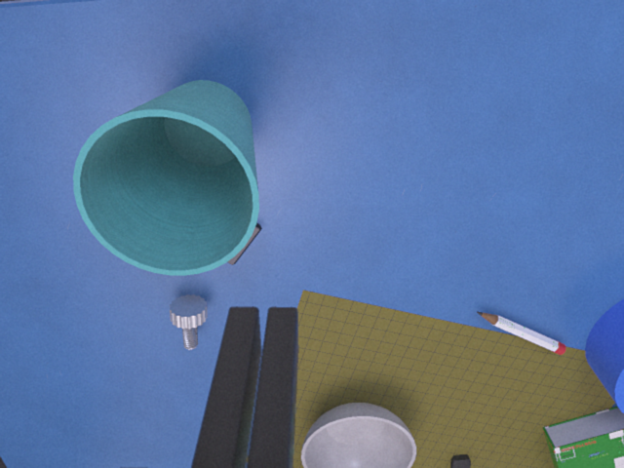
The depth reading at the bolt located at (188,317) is 37.8 centimeters.
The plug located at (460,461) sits 50.2 centimeters from the camera.
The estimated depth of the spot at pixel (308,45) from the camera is 31.0 centimeters.
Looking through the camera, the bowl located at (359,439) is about 48.7 centimeters away.
